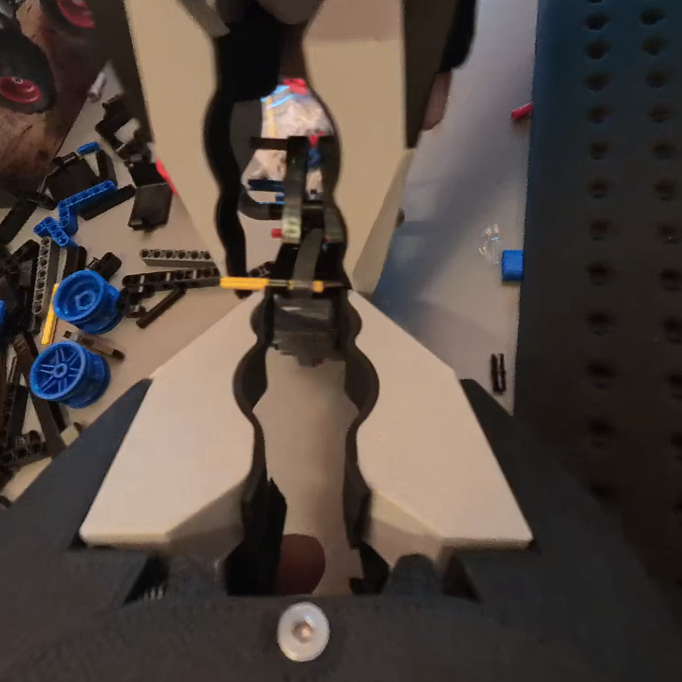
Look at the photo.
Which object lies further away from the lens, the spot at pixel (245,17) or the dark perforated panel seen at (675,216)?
The dark perforated panel seen at (675,216).
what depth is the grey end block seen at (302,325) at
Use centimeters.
About 15.2 cm.
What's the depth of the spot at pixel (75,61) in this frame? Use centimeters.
About 29.0 cm.
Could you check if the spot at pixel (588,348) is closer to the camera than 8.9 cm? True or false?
False.
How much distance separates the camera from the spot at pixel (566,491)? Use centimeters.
About 7.3 cm.
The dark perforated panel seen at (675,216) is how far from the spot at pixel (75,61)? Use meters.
About 0.378 m.
